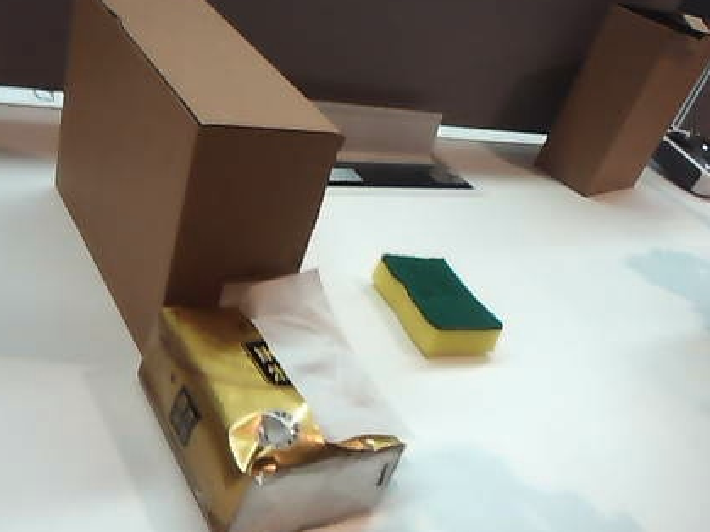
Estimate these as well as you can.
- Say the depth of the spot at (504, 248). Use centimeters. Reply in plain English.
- Approximately 83.8 cm.
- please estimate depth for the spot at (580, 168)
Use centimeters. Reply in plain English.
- Approximately 108.8 cm.
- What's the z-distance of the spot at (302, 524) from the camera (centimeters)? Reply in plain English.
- It's 41.2 cm away.
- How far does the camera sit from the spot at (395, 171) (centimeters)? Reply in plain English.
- About 92.8 cm.
